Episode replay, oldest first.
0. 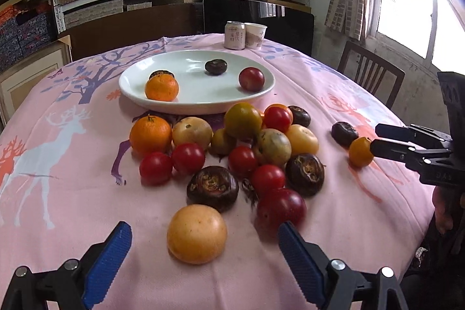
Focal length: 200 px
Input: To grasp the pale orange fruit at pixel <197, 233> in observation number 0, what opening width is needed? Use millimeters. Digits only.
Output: 41
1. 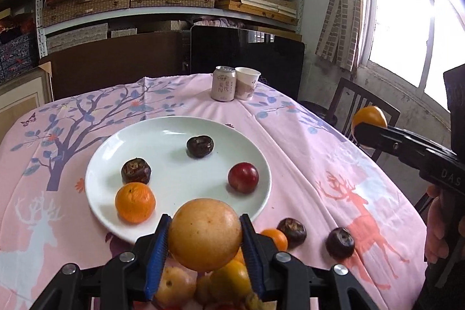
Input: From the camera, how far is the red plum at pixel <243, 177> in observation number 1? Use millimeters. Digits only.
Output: 251
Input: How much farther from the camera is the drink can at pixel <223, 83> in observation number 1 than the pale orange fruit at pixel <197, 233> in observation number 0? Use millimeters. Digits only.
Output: 363
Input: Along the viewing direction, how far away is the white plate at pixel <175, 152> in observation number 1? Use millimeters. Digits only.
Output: 328
